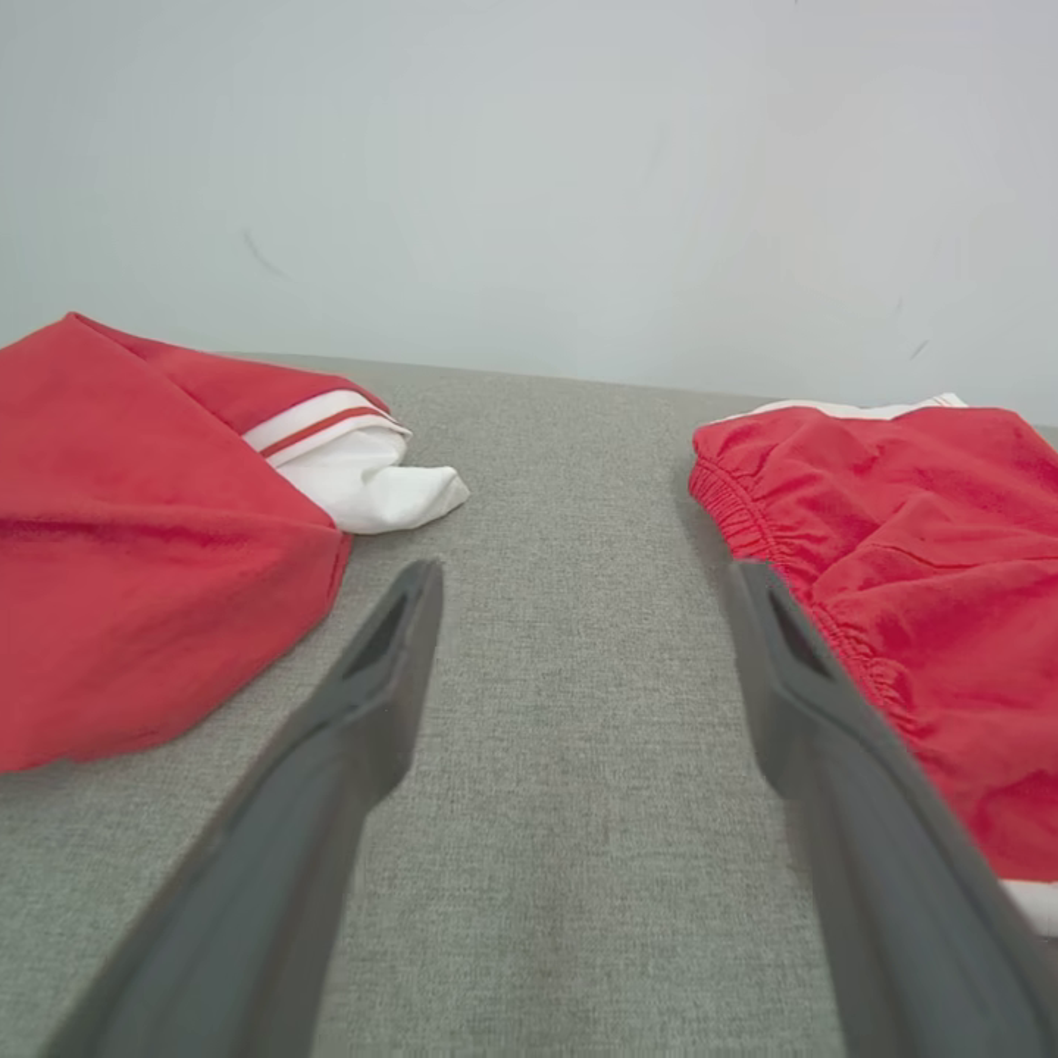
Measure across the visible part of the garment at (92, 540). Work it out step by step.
Physical span ~ 12.7 cm
Endpoints: (9, 346), (176, 735)
Span in the image = sqrt((176 - 9)**2 + (735 - 346)**2) = 423 px
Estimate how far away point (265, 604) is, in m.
0.219
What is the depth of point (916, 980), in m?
0.056
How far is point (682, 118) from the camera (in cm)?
52.8
